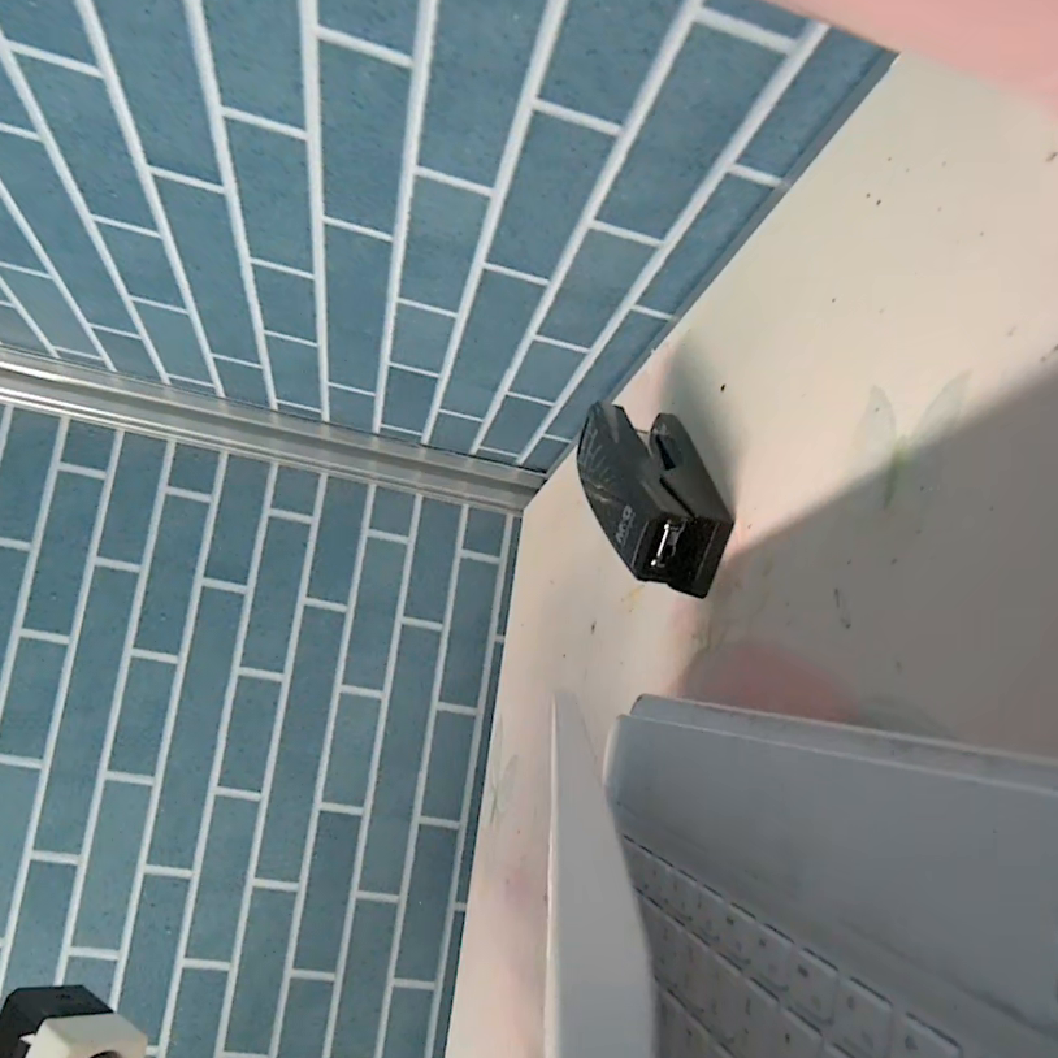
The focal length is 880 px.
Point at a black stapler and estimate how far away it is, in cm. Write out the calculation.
Location: (658, 504)
Edge pixels: (601, 527), (705, 469)
Apparent span = √((705 − 601)² + (527 − 469)²) = 119 px
Real span ≈ 4.3 cm
Depth = focal length × real span / apparent span = 880 × 4.3 / 119 = 31.8 cm
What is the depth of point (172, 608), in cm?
70.6
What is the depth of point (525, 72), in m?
0.32
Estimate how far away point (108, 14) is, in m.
0.32
